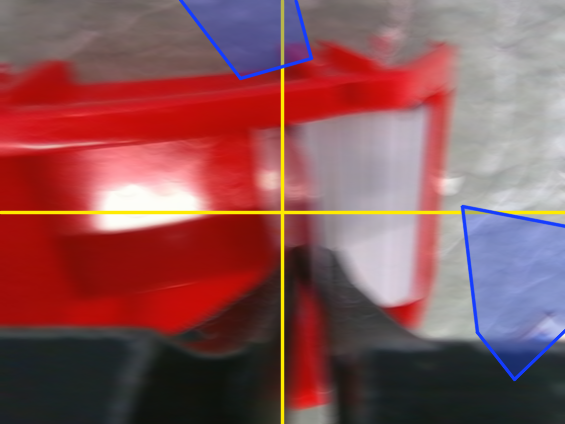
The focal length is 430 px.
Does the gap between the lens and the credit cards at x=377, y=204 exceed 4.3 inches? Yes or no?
yes
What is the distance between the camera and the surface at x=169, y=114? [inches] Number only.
4.2
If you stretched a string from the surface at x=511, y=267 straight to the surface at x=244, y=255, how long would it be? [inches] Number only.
6.7
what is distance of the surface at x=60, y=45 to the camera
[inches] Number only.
6.4
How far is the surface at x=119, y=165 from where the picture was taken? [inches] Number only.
7.3
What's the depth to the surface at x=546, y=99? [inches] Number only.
8.1
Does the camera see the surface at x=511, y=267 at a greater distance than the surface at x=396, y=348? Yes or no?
yes
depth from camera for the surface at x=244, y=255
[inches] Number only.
8.4
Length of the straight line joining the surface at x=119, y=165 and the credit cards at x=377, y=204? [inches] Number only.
4.3
